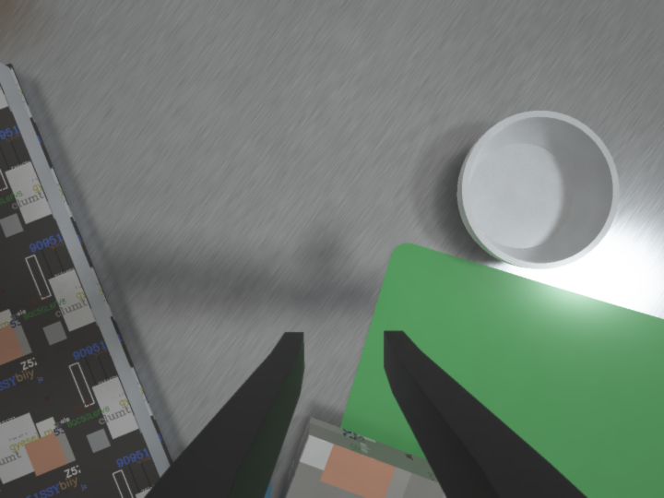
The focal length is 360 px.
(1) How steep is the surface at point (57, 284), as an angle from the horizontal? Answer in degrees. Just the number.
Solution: 0
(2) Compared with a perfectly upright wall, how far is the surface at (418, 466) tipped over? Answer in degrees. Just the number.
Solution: 0
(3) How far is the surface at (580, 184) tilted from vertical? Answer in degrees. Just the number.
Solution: 41
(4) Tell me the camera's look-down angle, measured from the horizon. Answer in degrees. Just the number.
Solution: 89
